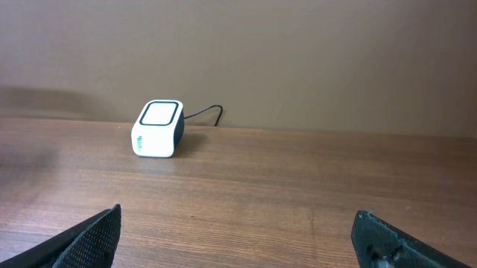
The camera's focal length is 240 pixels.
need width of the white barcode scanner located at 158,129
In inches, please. 4 inches
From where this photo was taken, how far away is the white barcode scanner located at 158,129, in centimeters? 49 centimeters
